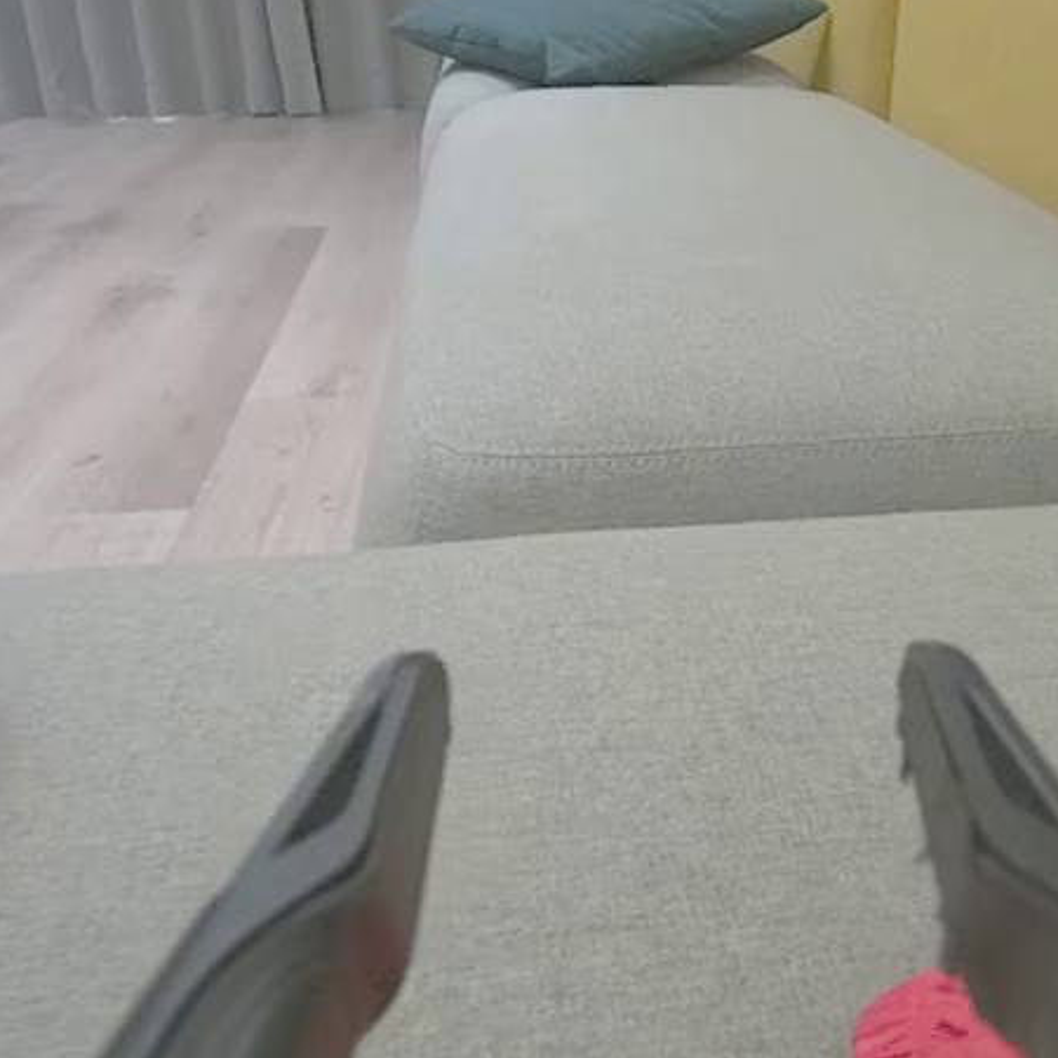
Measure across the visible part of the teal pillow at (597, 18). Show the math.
Real size: about 66.2 cm
Endpoints: (391, 25), (823, 11)
Apparent size = sqrt((823 - 391)^2 + (25 - 11)^2) = 432 px
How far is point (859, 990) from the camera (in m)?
0.243
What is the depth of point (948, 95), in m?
1.335
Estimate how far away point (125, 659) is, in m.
0.365
